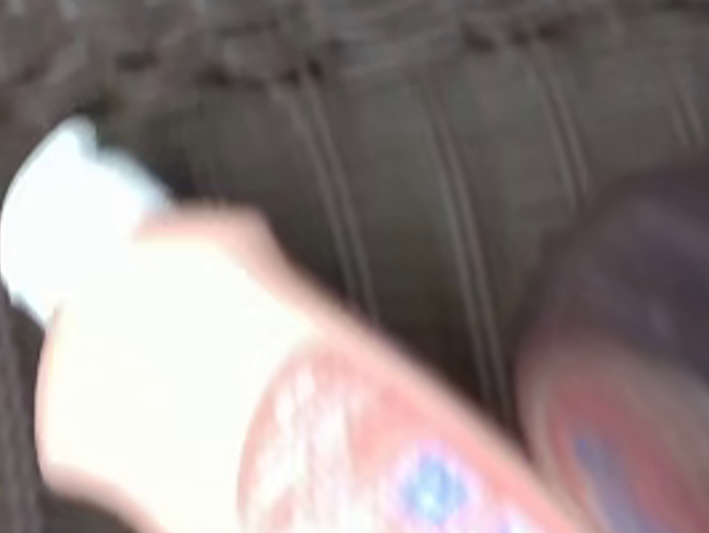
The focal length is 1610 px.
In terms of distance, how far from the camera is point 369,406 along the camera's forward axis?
0.750ft

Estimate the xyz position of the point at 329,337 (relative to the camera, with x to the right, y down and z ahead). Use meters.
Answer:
(-0.004, 0.010, 0.235)

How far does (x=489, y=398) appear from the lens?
273 millimetres

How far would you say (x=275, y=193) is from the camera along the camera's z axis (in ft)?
0.933

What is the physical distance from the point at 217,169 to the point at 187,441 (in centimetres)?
6.8

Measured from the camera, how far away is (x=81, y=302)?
24.4 cm

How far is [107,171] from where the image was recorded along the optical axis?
0.846 ft

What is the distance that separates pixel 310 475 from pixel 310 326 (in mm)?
22

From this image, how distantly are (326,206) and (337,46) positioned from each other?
0.028 metres

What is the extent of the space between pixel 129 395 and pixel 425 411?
43mm

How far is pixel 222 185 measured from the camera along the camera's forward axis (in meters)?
0.285

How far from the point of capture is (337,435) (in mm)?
228

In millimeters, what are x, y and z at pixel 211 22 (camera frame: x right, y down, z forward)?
(-24, -42, 276)

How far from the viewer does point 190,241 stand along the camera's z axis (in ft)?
0.806

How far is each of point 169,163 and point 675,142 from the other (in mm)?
89

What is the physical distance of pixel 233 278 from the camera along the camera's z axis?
9.48 inches

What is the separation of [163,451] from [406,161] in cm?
7.5

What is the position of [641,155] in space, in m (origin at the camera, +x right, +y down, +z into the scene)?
(0.050, -0.019, 0.278)
